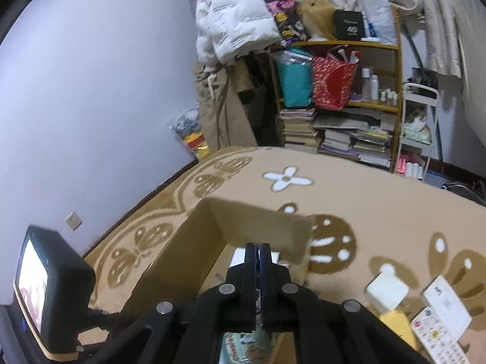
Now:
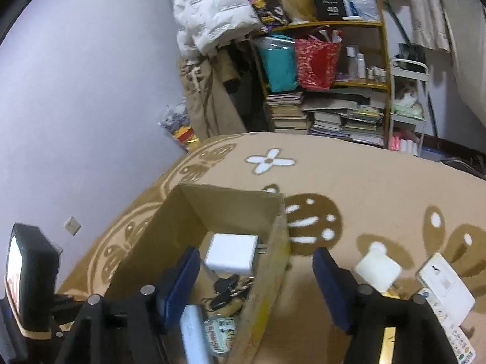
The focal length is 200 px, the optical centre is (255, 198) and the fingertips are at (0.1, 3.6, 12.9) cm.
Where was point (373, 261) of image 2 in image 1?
[383, 281]
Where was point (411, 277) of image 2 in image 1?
[416, 297]
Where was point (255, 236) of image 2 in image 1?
[276, 253]
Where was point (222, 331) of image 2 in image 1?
[243, 343]
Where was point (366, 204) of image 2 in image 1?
[379, 227]
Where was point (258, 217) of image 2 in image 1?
[282, 236]
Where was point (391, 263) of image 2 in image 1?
[399, 284]
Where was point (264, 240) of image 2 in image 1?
[286, 257]
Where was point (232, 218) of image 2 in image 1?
[255, 235]
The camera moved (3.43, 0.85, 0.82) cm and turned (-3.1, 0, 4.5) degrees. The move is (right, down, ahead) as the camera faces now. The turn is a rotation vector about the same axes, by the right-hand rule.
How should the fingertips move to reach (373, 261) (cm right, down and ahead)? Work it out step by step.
Match in image 1: (383, 281)
Lens distortion: too large to triangulate
Depth ≈ 19.9 cm
Right of the camera ≈ 14.0 cm
Down from the camera ≈ 7.5 cm
Offset = (right, down, depth) - fingertips = (14.0, 7.5, 19.9) - (0.1, 3.6, 12.9) = (13.9, 3.9, 7.0) cm
Is that point where the fingertips would close? no
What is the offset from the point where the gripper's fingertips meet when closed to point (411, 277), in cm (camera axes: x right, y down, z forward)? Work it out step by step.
Match in image 1: (416, 297)
Lens distortion: too large to triangulate
Depth ≈ 18.3 cm
Right of the camera ≈ 20.1 cm
Down from the camera ≈ 10.2 cm
Offset = (right, down, depth) - fingertips = (20.1, 10.2, 18.3) - (0.1, 3.6, 12.9) = (20.0, 6.6, 5.4) cm
Is that point where the fingertips would close? no
